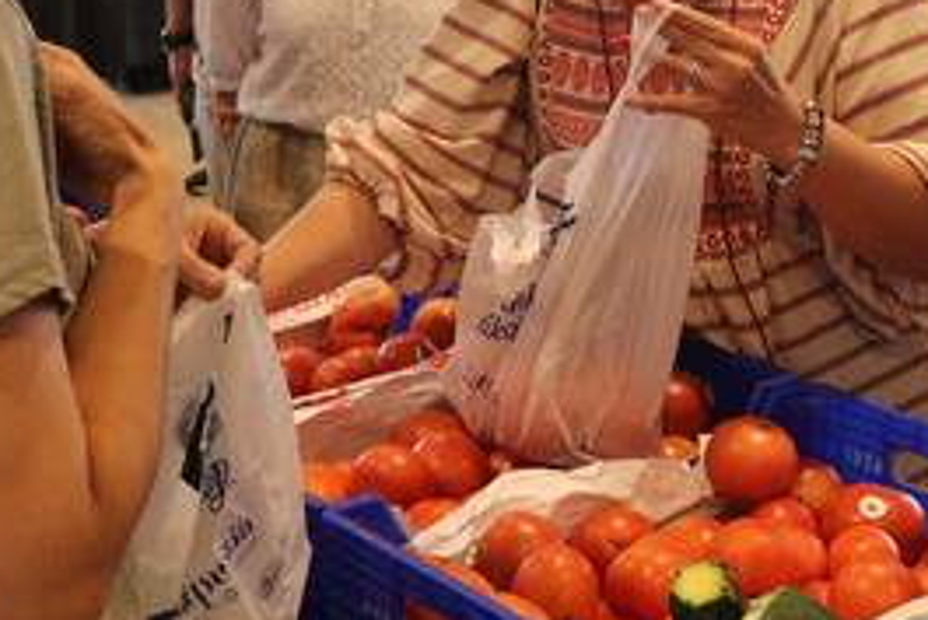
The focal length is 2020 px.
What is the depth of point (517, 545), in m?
1.684
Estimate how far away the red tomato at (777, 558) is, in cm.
164.3
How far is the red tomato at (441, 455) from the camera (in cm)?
189.3
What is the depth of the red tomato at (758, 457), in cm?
180.1
